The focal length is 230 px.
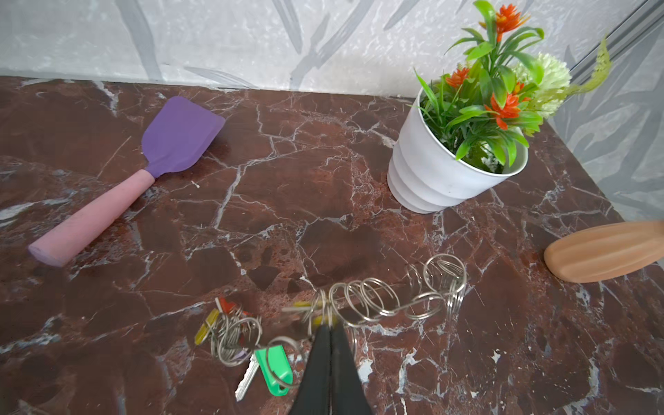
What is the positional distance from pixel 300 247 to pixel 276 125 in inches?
6.87

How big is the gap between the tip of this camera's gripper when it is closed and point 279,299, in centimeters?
15.4

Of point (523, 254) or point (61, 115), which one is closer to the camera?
point (61, 115)

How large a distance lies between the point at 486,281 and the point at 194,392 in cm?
33.6

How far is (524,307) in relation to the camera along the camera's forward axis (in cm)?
29.7

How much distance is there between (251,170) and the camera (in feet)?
0.965

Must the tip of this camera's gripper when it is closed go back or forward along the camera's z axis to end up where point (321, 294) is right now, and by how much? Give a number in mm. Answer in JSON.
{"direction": "forward", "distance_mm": 152}

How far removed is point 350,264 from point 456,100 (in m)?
0.186

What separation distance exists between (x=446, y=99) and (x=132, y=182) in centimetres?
31.9

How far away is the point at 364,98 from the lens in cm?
41.1

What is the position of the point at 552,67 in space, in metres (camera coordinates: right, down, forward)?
(0.213, -0.125, 0.224)

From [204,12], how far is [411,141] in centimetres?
30.0

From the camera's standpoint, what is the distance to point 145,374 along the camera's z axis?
0.615 feet

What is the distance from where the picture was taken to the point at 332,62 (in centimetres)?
38.4

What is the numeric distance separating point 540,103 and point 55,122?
1.657 feet

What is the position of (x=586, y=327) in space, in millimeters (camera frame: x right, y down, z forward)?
(335, 148, 305)

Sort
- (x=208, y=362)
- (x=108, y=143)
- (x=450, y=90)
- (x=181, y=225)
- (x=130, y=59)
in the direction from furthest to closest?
1. (x=130, y=59)
2. (x=108, y=143)
3. (x=181, y=225)
4. (x=450, y=90)
5. (x=208, y=362)

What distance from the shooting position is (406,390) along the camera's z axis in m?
0.225

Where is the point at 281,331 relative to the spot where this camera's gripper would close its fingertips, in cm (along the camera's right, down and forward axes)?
(-4.6, 6.1, 12.8)

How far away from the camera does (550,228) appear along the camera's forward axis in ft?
1.228

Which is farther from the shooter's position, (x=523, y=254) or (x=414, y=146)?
(x=523, y=254)

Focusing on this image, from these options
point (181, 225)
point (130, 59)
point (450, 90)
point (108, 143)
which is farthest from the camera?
point (130, 59)

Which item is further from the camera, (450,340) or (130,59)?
(130,59)

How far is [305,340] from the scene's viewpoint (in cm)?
22.4

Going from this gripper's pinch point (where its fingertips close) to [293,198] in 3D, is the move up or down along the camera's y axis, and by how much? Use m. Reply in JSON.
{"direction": "up", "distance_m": 0.060}

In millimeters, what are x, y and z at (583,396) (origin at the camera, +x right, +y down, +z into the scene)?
(286, 200, 263)

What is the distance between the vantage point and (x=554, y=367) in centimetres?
27.0
